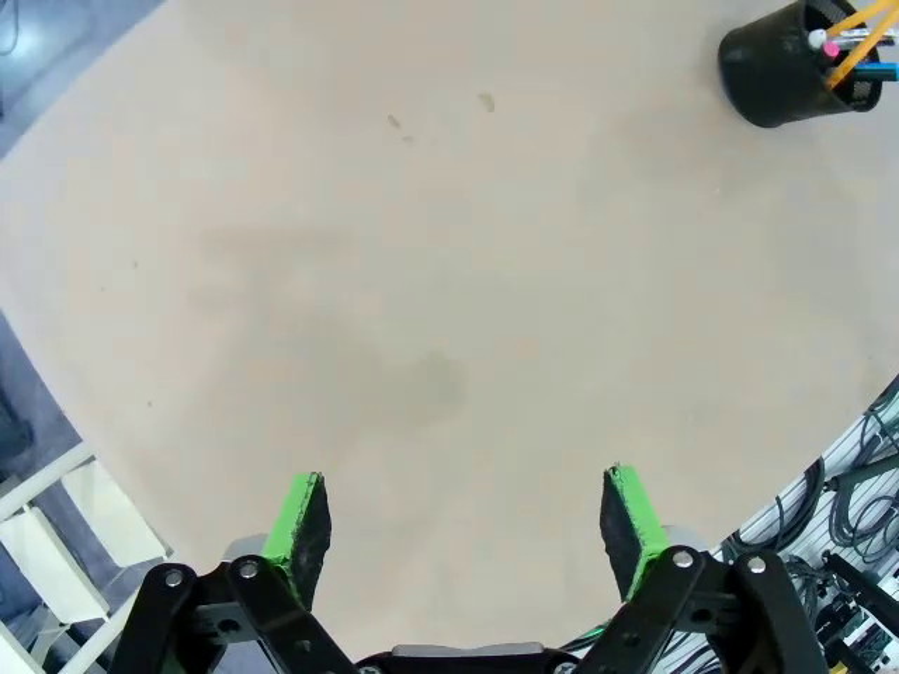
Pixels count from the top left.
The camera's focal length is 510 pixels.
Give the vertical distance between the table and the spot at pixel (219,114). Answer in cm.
0.0 cm
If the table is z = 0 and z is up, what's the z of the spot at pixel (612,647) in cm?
25.1 cm
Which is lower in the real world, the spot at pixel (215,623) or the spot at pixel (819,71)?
the spot at pixel (819,71)
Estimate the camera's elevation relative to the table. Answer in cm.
30.7 cm
